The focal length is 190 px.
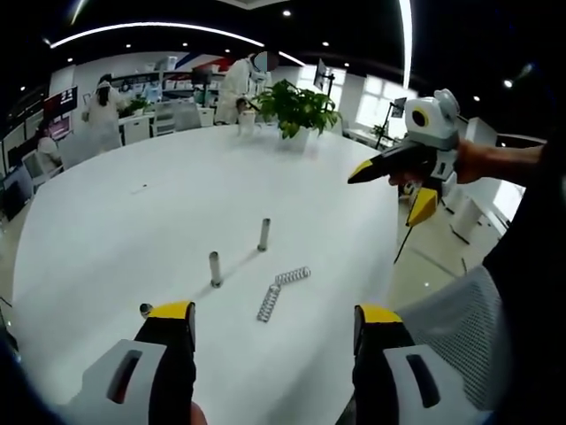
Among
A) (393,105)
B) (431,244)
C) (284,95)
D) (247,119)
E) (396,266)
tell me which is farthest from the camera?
(393,105)

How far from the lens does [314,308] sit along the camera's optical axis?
0.229 meters

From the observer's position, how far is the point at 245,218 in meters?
0.363

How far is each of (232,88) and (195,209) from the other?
1421 mm

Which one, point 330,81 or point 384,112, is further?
point 384,112

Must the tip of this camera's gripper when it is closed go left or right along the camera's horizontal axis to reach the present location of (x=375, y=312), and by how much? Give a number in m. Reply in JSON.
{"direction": "right", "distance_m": 0.053}

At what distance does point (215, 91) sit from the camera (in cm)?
426.0

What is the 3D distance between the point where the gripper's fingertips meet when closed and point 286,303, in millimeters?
125

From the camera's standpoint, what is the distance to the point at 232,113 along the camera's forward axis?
1.365 m

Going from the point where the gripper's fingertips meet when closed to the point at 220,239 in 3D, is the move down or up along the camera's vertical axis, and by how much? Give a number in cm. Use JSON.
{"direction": "up", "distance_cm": 2.7}

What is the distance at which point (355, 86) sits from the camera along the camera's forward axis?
4.078 m

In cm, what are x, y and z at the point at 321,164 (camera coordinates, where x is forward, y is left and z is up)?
(73.7, -17.9, 23.5)

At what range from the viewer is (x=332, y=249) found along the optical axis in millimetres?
330

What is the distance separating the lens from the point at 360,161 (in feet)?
3.124

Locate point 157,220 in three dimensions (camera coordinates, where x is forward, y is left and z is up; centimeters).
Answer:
(31.1, 23.4, 0.2)

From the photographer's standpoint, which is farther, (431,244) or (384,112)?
(384,112)

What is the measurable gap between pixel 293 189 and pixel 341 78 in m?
5.897

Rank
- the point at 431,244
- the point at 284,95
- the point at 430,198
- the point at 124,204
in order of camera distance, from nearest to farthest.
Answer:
1. the point at 430,198
2. the point at 124,204
3. the point at 284,95
4. the point at 431,244

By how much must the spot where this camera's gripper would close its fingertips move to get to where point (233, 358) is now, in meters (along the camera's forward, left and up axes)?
(0.044, 0.052, -0.091)

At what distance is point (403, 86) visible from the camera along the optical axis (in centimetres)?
322.6

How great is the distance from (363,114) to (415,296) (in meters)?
4.944

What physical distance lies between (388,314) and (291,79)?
6.705 m

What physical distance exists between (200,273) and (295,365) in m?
0.176

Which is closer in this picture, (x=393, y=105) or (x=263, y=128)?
(x=263, y=128)

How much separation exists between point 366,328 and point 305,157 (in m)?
0.779

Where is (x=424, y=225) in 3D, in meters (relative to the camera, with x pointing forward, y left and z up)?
(2.243, -2.272, -0.070)

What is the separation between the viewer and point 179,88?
3704mm
